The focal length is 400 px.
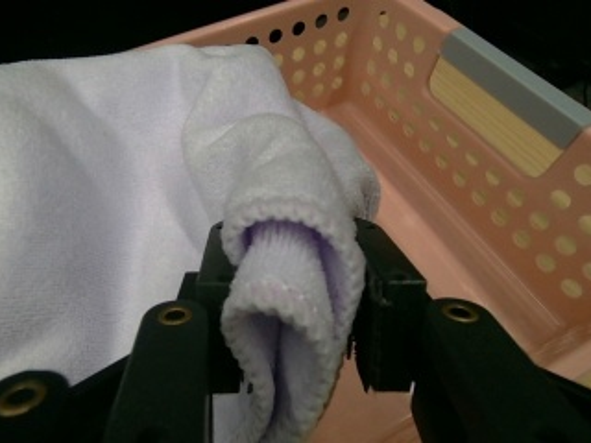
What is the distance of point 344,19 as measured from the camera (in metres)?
0.245

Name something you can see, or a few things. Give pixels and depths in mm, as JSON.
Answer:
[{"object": "towel", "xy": [6, 185], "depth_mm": 108}, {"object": "grey handle insert", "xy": [514, 87], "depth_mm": 186}, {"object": "basket wall", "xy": [514, 213], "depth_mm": 208}]

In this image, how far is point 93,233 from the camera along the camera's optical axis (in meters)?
0.128

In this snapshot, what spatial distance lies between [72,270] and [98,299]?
1.2 centimetres

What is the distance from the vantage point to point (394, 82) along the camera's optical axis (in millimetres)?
249

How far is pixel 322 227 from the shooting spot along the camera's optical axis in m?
0.073

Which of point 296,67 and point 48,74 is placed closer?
point 48,74

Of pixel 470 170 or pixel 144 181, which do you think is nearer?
pixel 144 181

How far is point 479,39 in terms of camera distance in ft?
0.669

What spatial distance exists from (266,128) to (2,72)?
0.101m

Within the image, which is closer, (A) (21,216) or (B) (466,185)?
(A) (21,216)

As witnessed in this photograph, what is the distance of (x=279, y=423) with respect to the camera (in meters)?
0.080

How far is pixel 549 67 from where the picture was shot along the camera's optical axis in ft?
4.321

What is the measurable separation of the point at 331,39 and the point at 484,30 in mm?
1403

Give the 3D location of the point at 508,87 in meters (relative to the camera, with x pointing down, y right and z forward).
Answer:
(-0.060, 0.095, 0.189)

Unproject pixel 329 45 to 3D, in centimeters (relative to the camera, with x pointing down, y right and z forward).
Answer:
(-11.0, 2.1, 25.2)

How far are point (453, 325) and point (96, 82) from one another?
15.0 cm

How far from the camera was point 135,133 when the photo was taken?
0.150 meters
